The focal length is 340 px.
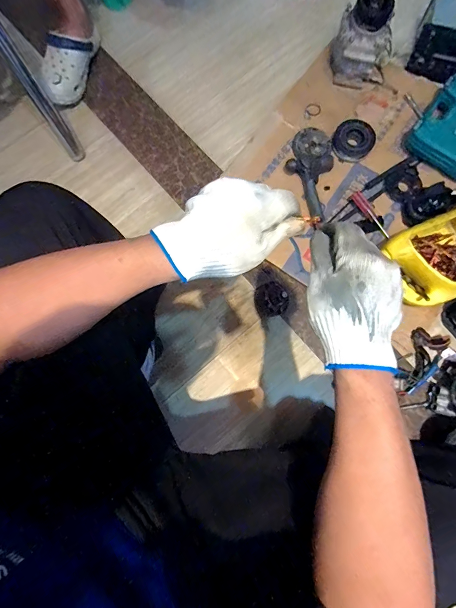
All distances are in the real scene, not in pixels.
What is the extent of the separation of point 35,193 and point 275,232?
29.5cm

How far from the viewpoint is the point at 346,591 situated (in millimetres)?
243

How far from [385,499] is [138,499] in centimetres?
25.9

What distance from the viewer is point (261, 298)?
2.564 ft

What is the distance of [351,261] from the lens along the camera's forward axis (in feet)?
0.920

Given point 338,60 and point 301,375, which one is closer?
point 301,375

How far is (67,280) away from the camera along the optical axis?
31.0 cm

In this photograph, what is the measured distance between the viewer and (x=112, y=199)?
0.912 m

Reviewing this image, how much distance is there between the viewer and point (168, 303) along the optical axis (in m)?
0.818

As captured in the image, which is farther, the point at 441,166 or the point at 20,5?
the point at 20,5

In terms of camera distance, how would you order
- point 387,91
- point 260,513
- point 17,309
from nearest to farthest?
point 17,309, point 260,513, point 387,91

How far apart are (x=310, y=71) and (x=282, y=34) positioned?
0.166 metres

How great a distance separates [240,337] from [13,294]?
550mm

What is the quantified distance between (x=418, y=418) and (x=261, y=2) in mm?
1276

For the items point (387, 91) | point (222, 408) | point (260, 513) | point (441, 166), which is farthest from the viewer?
point (387, 91)

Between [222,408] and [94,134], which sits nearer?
[222,408]

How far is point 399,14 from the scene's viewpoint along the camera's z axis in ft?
3.426

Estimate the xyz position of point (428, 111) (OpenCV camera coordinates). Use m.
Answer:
(0.540, -0.516, 0.898)

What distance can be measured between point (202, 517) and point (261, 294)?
1.580 feet

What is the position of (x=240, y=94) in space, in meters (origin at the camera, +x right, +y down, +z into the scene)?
(0.039, -0.592, 0.969)

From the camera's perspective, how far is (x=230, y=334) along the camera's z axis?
0.805 m

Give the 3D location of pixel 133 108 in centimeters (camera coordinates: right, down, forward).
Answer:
(-26.2, -54.5, 96.5)

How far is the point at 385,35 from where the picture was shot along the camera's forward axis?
859 millimetres
